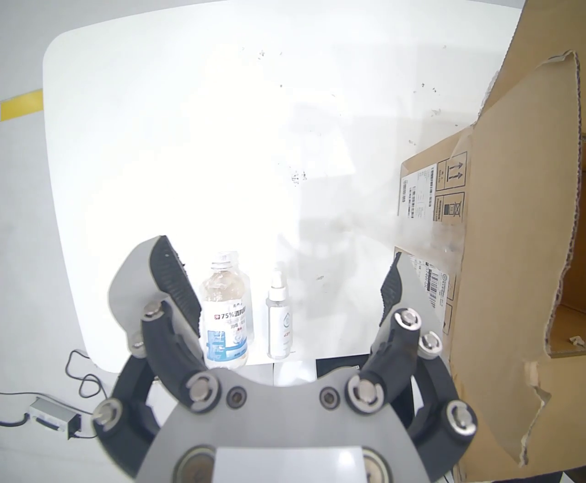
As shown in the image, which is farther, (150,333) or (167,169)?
(167,169)

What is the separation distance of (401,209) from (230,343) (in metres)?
0.327

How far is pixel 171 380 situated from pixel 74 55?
527 mm

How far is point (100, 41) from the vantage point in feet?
1.021

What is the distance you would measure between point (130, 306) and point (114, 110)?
392 millimetres

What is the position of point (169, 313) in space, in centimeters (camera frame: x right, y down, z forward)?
(-4.5, 2.7, 8.4)

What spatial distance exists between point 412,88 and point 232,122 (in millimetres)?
287

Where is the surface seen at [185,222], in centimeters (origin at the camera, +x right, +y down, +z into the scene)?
(-16.0, -3.4, 34.9)

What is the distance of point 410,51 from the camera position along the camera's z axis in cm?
32.2

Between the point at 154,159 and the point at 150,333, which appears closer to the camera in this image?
the point at 150,333

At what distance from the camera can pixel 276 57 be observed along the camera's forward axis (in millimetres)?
321

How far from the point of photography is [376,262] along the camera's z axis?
36.3cm

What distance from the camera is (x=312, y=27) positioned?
1.038 feet

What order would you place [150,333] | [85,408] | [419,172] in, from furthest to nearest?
[85,408]
[419,172]
[150,333]

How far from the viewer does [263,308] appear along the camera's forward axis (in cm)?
36.9

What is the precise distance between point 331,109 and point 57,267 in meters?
1.312

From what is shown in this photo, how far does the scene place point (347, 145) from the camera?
339 millimetres

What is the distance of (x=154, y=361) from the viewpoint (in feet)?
0.230

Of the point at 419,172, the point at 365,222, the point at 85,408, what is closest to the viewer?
the point at 419,172

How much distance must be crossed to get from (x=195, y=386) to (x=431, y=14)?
552mm

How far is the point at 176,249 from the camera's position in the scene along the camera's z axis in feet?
1.162

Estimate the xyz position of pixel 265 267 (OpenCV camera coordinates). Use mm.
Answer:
(-32, 39, 361)
